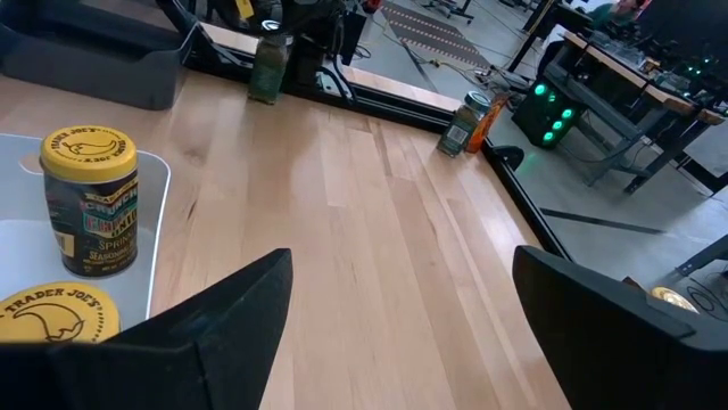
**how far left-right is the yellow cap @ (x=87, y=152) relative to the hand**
Left 18 cm.

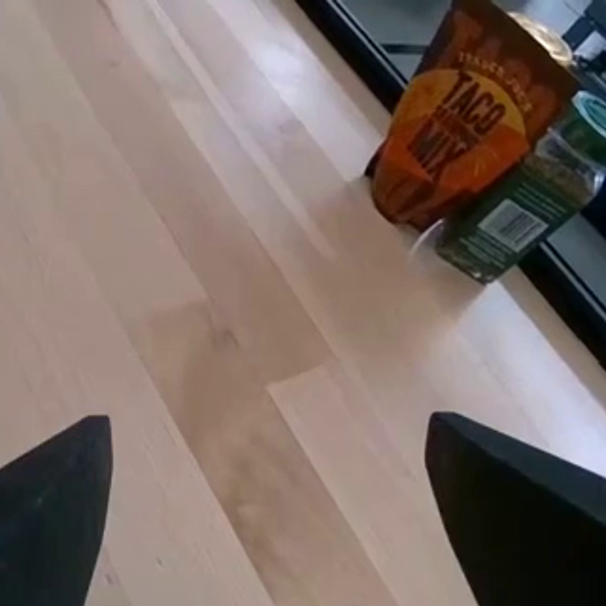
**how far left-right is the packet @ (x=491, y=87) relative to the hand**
Right 13 cm.

